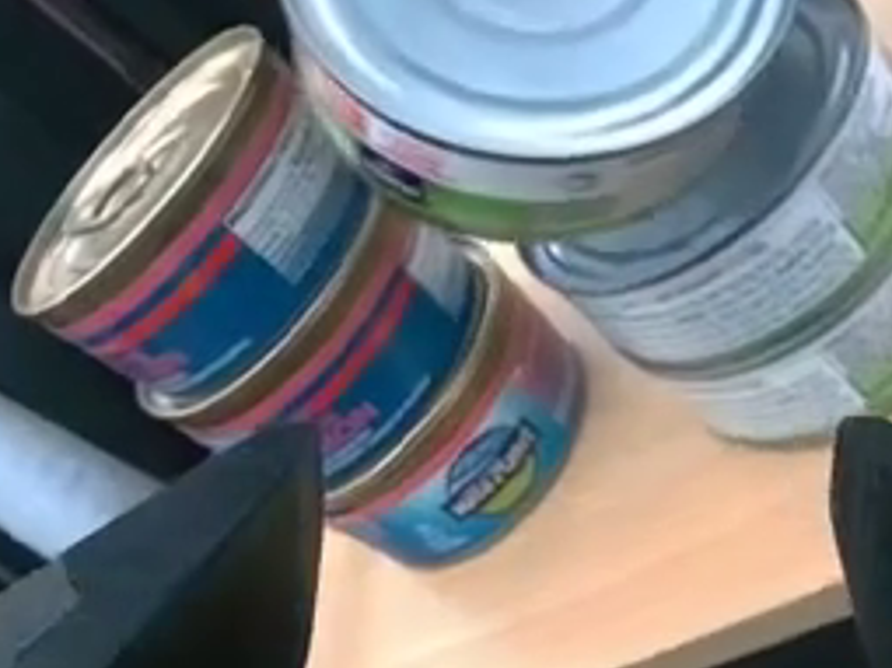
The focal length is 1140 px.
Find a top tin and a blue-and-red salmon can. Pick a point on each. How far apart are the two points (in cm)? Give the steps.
Top tin: at (152, 173), depth ≈ 25.6 cm
Blue-and-red salmon can: at (197, 236), depth ≈ 24.0 cm
Offset in the image plane ≈ 2.1 cm
Depth offset = 25.6 − 24.0 = 1.6 cm
Total distance = √(offset in the image plane² + depth offset²) = √(2.1² + 1.6²) = 2.6 cm
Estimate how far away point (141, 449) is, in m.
1.360
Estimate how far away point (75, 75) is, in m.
1.743
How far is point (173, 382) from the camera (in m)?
0.263
